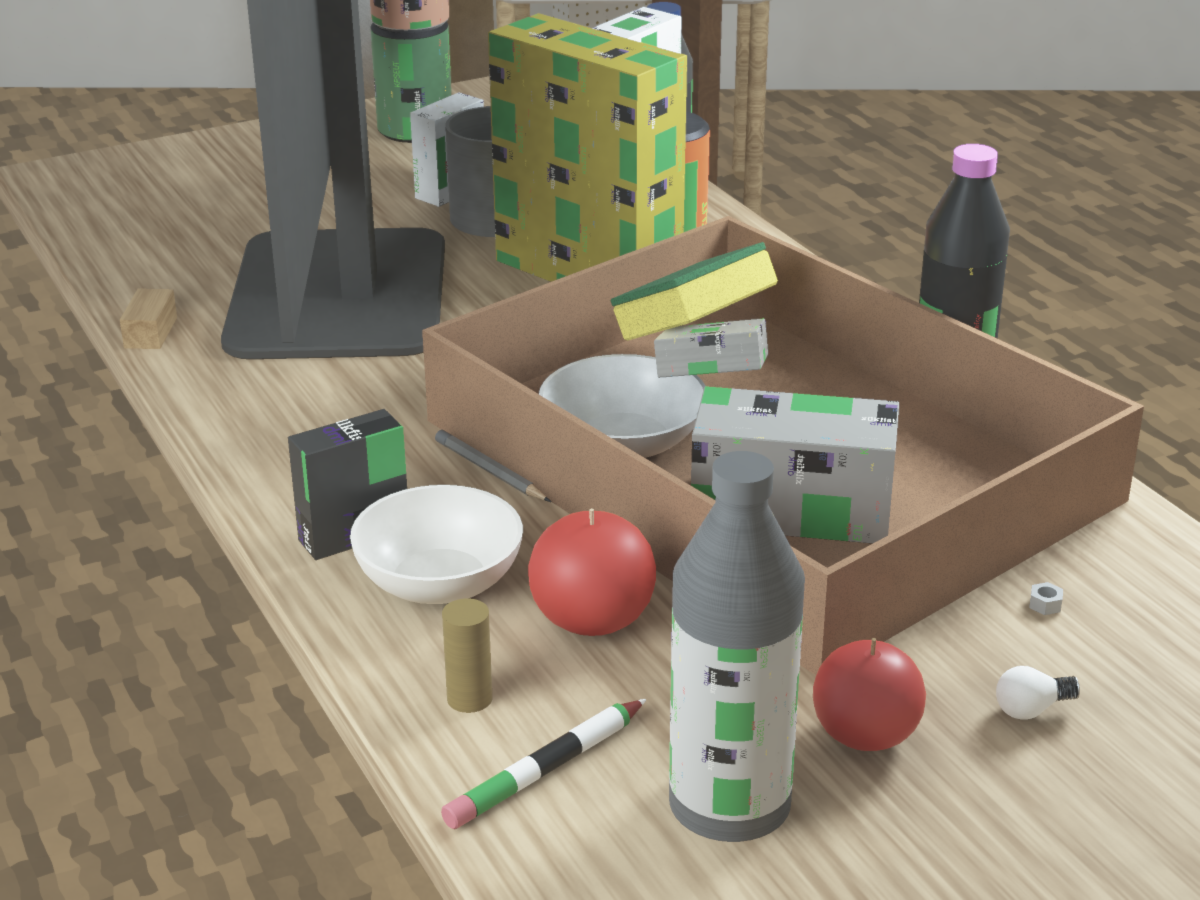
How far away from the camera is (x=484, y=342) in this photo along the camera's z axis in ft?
4.63

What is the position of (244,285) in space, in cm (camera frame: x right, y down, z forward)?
(-29.2, -13.5, 158.3)

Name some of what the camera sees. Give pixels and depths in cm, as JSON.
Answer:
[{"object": "box", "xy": [711, 348], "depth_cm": 131.8}, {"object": "nut", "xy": [1046, 598], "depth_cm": 120.3}]

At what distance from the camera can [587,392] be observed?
1.41 metres

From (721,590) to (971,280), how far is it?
0.51m

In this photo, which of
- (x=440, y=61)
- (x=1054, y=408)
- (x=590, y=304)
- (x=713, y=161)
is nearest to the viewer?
(x=1054, y=408)

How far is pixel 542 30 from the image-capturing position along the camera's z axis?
1.54 metres

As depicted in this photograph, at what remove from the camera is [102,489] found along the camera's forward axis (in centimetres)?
252.3

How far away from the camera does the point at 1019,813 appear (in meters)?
1.05

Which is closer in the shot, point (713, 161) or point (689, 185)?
point (689, 185)

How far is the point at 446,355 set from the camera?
1361 millimetres

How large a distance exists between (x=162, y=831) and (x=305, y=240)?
0.86 m

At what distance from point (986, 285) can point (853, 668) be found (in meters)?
0.42

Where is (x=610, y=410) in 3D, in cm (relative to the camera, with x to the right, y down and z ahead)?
(0.8, -2.9, 140.8)

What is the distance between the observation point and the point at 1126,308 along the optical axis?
2951 mm

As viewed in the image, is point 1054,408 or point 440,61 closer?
point 1054,408

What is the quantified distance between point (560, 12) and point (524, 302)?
6.818 ft

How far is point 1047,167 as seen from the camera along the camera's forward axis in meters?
3.42
